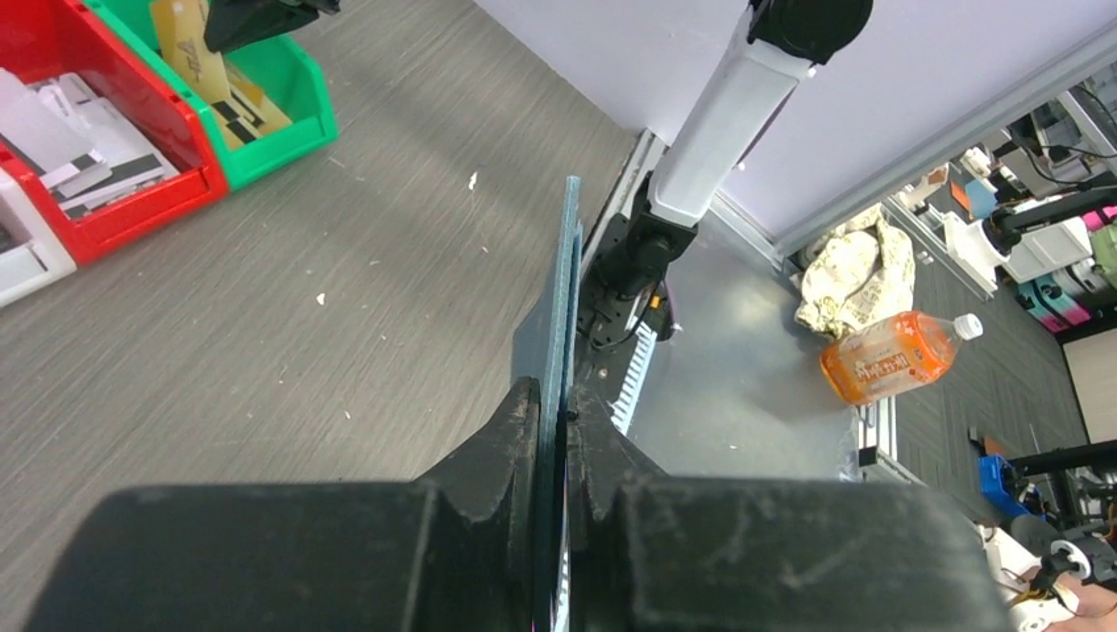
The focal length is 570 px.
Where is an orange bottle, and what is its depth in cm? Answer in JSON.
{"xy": [893, 356], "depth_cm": 77.2}
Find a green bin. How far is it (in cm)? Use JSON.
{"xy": [277, 65], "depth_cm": 51.2}
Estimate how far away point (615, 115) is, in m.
0.877
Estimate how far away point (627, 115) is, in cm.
86.9
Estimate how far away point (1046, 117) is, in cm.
81.8
